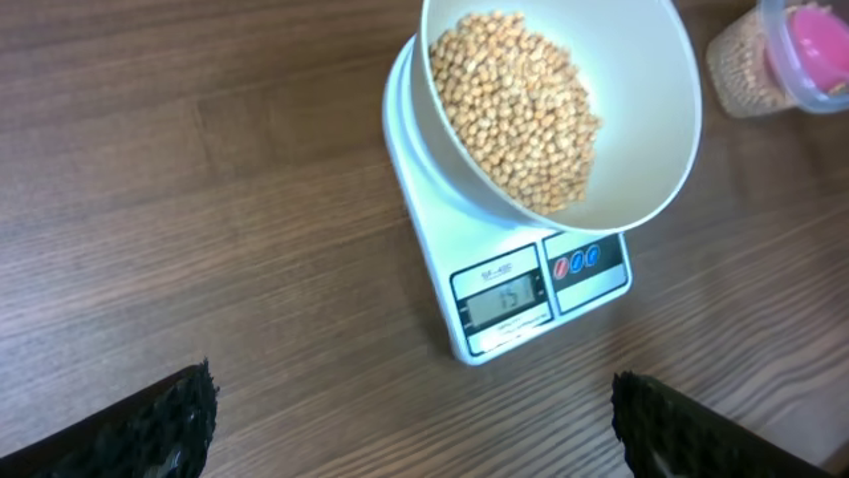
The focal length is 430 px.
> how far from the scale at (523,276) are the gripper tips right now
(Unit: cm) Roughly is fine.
20 cm.
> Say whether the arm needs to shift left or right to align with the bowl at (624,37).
Right.
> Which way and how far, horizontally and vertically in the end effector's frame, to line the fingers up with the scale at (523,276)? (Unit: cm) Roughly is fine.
Right 6 cm / down 7 cm.
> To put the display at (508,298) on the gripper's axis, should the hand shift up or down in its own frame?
Down.
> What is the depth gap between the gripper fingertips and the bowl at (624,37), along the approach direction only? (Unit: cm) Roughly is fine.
22 cm.
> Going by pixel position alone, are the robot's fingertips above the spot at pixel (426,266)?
No.
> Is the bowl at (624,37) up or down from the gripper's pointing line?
Up.
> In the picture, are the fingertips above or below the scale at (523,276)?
Below.
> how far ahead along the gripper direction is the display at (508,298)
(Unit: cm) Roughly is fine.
16 cm.
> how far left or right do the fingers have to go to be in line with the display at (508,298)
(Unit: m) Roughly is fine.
Right 0.05 m.
